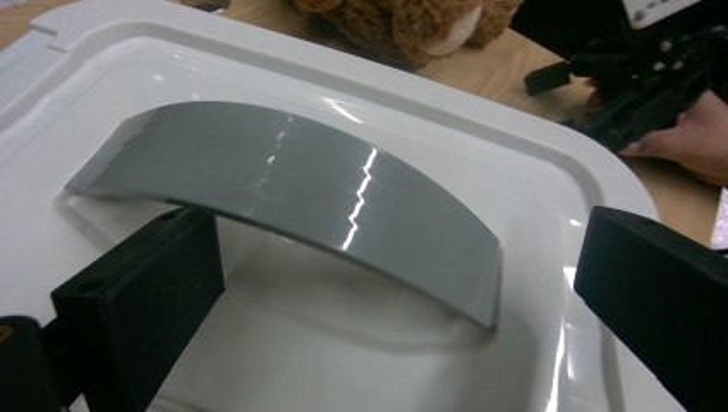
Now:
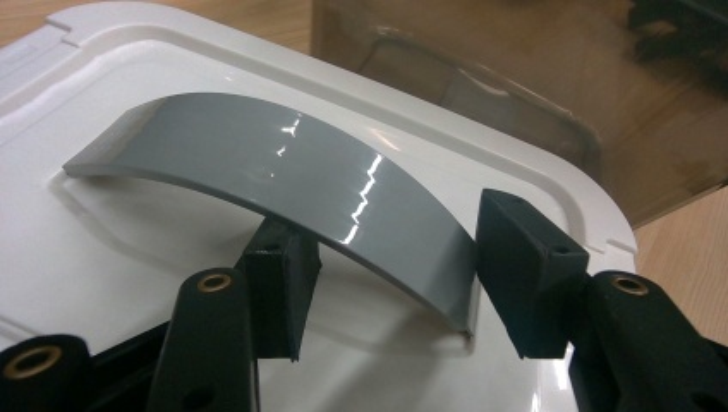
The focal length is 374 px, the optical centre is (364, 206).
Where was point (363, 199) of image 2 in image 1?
moved
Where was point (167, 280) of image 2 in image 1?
out of view
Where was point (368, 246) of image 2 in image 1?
moved
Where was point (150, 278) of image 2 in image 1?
out of view
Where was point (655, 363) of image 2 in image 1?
on the gripper
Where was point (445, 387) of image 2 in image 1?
out of view
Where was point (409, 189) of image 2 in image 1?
moved
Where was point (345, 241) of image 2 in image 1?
moved
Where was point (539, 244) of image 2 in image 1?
on the gripper
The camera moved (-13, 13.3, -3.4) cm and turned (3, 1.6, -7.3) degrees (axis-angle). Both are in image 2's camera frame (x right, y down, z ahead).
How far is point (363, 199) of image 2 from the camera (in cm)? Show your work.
Match in image 1: it moved, so can't triangulate
Depth by eye ≈ 7.9 cm
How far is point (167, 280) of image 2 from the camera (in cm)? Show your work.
Match in image 1: out of view, so can't triangulate
Depth by eye ≈ 9.8 cm
